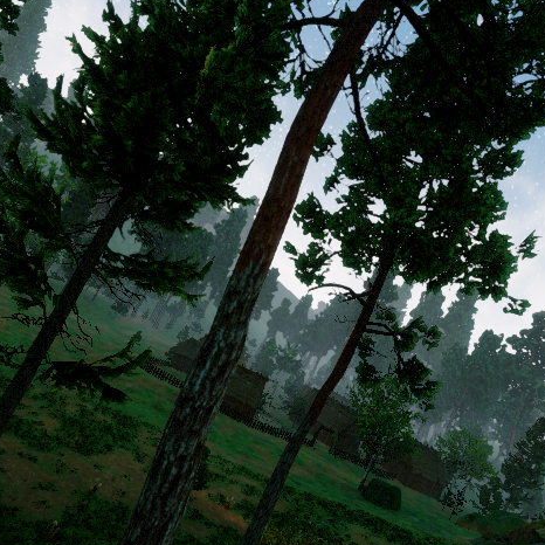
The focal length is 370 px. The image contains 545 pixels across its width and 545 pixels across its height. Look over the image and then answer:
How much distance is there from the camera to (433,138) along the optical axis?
16592 millimetres

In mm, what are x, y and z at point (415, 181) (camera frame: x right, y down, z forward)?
(6034, -3778, 16286)

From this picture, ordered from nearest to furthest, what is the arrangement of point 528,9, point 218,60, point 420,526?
point 218,60
point 528,9
point 420,526

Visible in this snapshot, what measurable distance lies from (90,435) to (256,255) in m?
25.0

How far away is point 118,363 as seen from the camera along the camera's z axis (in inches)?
1892

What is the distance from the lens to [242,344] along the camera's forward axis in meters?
8.40

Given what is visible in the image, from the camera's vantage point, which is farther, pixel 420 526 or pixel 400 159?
pixel 420 526

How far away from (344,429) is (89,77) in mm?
69228

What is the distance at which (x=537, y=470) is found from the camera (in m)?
71.7

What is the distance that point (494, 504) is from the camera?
62.8 metres

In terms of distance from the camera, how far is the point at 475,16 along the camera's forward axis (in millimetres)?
15252

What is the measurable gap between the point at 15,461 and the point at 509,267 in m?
26.0

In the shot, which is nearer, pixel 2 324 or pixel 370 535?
pixel 370 535

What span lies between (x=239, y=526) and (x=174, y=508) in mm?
17866

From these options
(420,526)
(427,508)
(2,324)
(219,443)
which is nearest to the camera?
(420,526)

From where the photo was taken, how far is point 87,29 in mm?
15288

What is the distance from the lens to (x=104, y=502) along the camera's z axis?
721 inches

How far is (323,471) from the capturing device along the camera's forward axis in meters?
45.8

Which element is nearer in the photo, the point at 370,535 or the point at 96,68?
the point at 96,68

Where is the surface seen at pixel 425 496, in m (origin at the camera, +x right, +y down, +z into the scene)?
(27.97, 41.28, 67.17)

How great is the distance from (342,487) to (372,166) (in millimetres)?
37781

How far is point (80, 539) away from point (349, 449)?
2382 inches

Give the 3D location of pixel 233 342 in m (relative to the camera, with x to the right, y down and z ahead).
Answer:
(-0.88, 1.56, 8.16)
